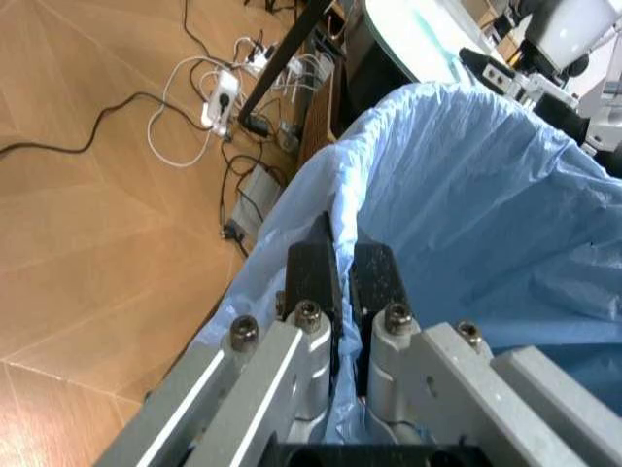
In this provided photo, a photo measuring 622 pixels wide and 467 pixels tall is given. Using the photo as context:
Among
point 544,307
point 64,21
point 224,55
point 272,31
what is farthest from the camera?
point 272,31

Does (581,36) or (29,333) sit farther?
(581,36)

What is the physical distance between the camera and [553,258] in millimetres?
200

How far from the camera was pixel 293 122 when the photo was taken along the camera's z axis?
57.15 inches

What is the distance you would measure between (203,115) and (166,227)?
1.344ft

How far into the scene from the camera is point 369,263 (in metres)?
0.110

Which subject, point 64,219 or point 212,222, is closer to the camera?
point 64,219

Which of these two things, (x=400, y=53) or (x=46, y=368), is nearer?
(x=400, y=53)

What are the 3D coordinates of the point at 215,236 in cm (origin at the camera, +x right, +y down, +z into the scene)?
(-30.6, 0.5, 101.3)

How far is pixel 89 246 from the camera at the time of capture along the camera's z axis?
2.553 ft

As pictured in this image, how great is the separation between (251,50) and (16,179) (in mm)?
1098

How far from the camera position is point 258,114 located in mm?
1390

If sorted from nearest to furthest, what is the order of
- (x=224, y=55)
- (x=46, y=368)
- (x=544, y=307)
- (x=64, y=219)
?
(x=544, y=307) < (x=46, y=368) < (x=64, y=219) < (x=224, y=55)

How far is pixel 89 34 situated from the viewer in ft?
3.402

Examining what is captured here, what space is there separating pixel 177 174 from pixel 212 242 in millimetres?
209

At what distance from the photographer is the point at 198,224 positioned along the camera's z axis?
3.267 ft

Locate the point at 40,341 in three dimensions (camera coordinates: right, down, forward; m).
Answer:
(-0.567, 0.169, 0.650)

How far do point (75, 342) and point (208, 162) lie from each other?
1.956ft

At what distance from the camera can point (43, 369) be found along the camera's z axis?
634mm

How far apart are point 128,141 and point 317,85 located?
0.931 m

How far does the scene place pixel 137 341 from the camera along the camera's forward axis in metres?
0.758

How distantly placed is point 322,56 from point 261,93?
82.8 cm

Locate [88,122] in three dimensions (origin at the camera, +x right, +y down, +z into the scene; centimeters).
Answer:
(-65.0, -24.8, 91.0)
